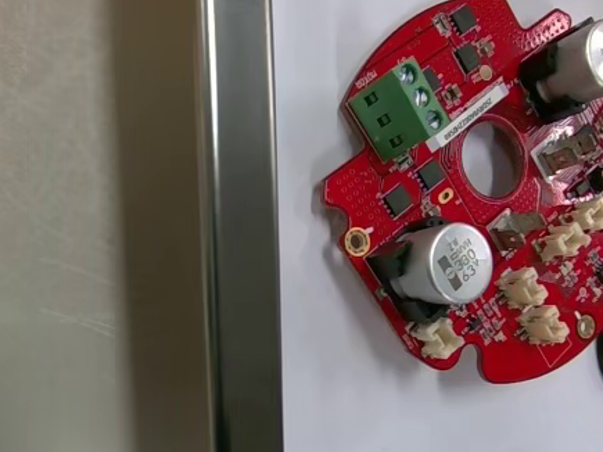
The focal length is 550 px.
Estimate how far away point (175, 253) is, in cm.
11.9
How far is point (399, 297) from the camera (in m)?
0.14
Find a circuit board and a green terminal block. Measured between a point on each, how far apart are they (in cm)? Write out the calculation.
Circuit board: pixel (472, 60), depth ≈ 14.5 cm
Green terminal block: pixel (401, 110), depth ≈ 13.1 cm
Difference in the image plane ≈ 2.9 cm
Depth difference = 14.5 − 13.1 = 1.4 cm
Total distance = √(difference in the image plane² + depth difference²) = √(2.9² + 1.4²) = 3.2 cm
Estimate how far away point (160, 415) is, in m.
0.12
